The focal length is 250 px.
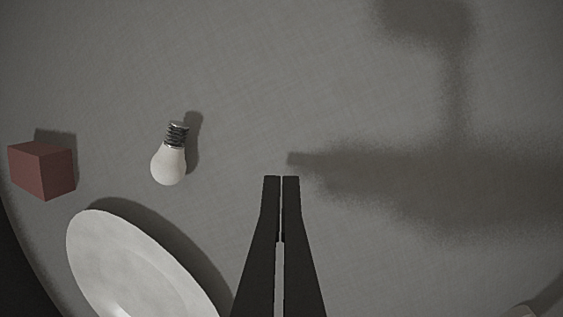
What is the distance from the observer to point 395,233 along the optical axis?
0.14 m

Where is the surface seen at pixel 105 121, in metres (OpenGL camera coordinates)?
(-0.141, 0.030, -0.161)

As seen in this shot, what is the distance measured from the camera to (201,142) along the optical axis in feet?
0.50

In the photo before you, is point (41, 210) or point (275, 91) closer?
point (275, 91)

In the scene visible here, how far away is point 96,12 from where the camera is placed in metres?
0.14

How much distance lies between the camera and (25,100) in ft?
0.59

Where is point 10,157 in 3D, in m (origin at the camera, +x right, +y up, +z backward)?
(-0.286, 0.001, -0.147)

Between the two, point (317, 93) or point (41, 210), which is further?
point (41, 210)

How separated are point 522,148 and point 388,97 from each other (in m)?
0.12

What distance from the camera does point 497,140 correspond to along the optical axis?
12.2 cm

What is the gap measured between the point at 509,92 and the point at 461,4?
6.8cm

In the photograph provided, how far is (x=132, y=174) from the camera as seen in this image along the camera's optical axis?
0.543ft

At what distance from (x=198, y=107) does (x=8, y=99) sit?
1.129ft

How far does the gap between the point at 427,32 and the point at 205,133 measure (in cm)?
15.3

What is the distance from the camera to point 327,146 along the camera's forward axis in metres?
0.14

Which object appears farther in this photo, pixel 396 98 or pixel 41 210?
pixel 41 210

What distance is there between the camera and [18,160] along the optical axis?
0.14 meters
